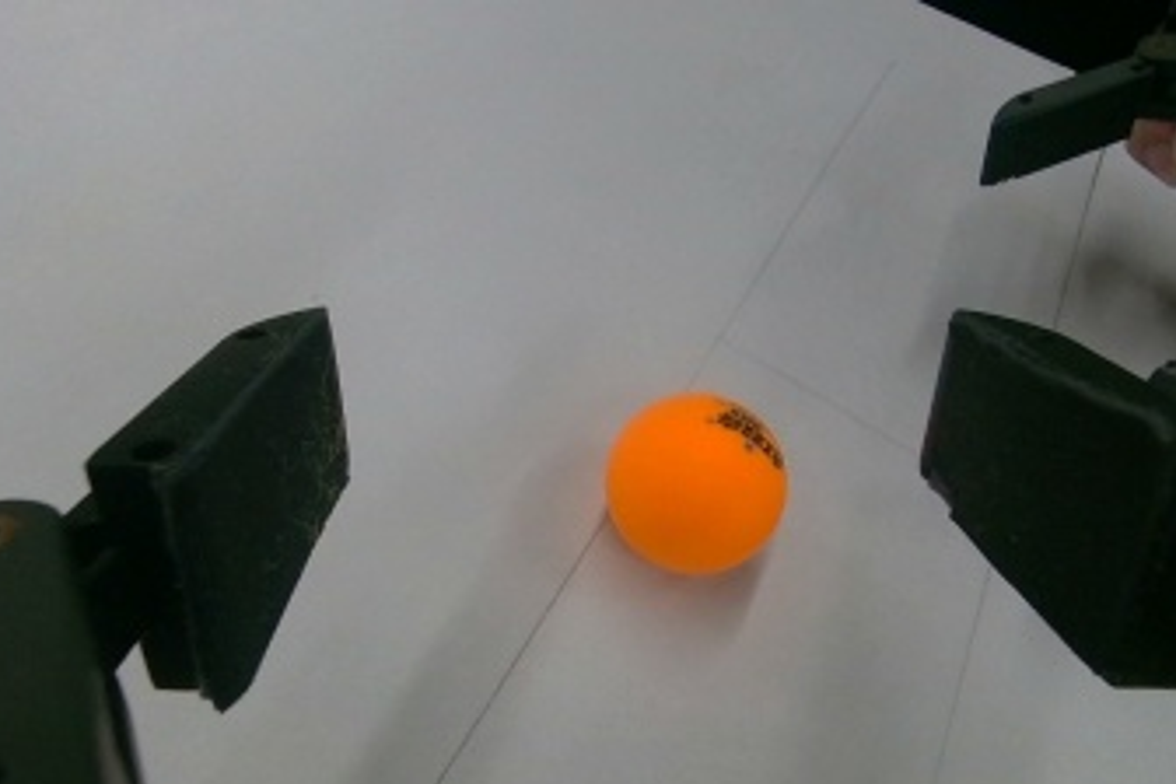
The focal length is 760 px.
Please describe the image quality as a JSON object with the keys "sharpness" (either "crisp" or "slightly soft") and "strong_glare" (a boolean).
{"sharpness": "slightly soft", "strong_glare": false}
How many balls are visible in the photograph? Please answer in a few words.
One ball
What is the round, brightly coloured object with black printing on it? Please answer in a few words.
An orange ping-pong ball
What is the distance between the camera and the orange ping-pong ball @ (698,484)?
Roughly 152 mm.
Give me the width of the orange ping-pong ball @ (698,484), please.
It measures about 37 mm.
